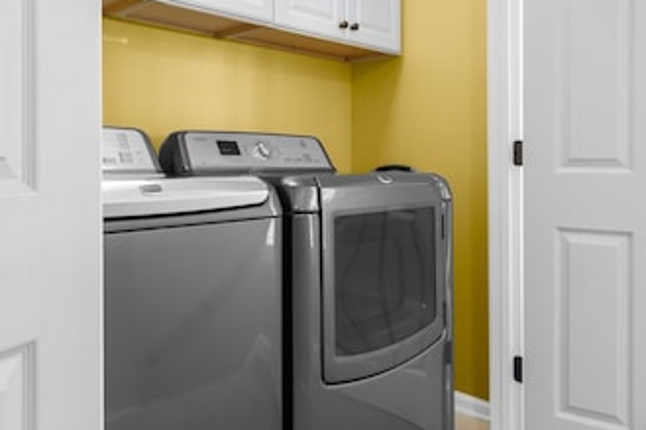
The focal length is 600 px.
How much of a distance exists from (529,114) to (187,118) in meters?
1.26

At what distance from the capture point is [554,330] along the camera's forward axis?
81.5 inches

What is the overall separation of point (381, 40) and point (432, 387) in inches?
58.1

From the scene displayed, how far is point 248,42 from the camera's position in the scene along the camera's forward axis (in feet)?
7.99

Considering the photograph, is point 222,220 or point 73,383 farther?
point 222,220

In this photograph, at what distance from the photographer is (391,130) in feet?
9.24

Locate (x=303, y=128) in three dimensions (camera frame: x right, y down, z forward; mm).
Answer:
(-92, -403, 2725)

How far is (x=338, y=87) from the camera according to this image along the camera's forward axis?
9.52ft

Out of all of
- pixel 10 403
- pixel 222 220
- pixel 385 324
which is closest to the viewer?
pixel 10 403

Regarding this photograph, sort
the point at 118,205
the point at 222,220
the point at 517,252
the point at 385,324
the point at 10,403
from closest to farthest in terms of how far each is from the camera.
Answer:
1. the point at 10,403
2. the point at 118,205
3. the point at 222,220
4. the point at 385,324
5. the point at 517,252

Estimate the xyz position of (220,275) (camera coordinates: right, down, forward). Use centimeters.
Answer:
(-22, 13, 132)

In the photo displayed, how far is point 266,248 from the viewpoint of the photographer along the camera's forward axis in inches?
56.5

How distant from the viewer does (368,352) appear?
5.60 feet

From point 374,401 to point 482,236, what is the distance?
3.60 ft

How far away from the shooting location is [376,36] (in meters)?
2.57

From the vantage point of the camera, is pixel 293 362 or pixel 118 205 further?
pixel 293 362

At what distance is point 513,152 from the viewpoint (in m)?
2.11

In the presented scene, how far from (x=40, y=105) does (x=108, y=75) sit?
1439mm

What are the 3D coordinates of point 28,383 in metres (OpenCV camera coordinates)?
(-0.34, 0.19, 0.70)

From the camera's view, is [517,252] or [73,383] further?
[517,252]

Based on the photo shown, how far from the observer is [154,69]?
2148 mm

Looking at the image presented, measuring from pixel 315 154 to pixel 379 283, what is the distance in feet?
2.51

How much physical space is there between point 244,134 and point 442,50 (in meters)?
1.04
